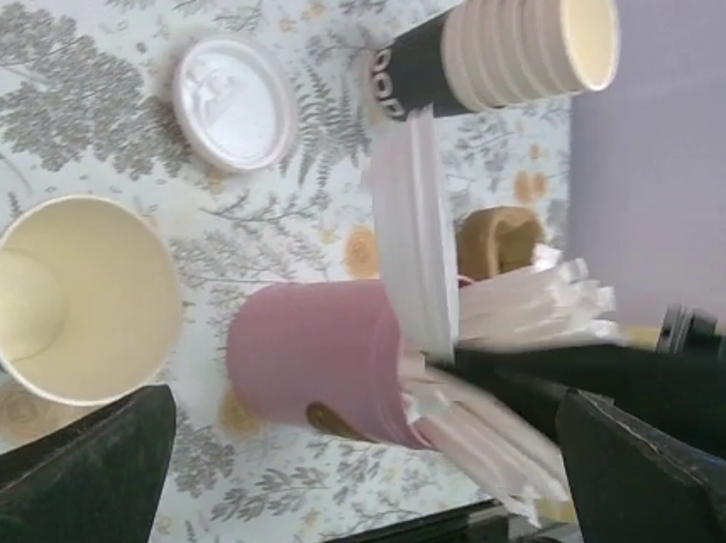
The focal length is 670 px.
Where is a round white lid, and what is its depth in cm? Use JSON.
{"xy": [234, 95], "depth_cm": 45.1}
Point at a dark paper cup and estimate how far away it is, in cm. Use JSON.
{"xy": [407, 70], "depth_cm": 52.1}
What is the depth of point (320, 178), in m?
0.53
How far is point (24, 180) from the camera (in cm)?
36.4
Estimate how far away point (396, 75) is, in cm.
53.0
